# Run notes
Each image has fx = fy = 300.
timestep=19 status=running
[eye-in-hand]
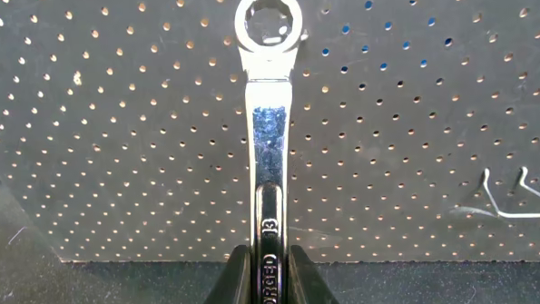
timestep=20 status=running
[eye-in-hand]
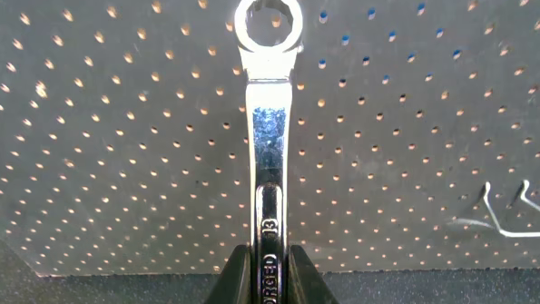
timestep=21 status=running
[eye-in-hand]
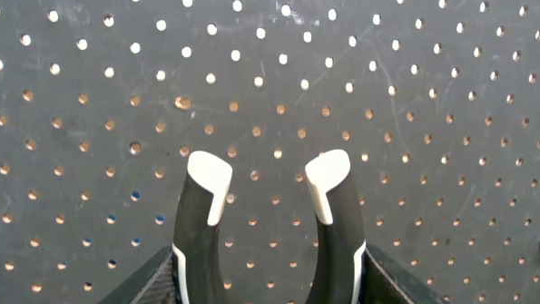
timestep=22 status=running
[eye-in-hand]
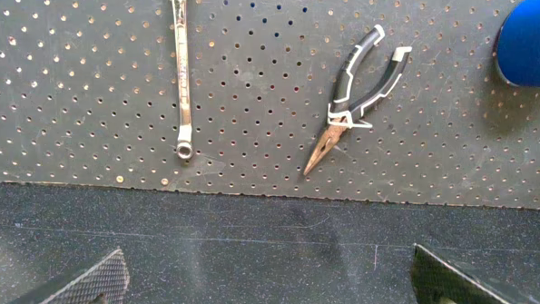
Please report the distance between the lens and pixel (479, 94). 13.0 inches
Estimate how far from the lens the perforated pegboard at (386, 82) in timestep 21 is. 6.7 inches
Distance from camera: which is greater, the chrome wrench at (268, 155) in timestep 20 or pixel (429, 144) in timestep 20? pixel (429, 144) in timestep 20
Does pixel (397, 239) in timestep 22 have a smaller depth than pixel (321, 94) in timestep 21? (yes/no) no
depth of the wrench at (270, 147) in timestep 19 3.2 inches
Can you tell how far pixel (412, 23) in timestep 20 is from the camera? 6.4 inches
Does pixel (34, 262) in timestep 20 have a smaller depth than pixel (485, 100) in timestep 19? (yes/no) no
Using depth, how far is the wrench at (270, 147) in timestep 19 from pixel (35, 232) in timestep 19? 17.9 inches
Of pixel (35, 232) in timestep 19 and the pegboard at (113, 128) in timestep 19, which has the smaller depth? the pegboard at (113, 128) in timestep 19
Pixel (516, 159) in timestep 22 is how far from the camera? 14.2 inches
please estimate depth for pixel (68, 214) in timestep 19 11.9 inches
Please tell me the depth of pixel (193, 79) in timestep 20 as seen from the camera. 7.3 inches
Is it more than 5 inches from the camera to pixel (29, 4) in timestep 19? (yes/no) yes
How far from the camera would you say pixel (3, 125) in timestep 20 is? 8.1 inches
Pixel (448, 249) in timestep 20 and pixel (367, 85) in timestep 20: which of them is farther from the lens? pixel (448, 249) in timestep 20
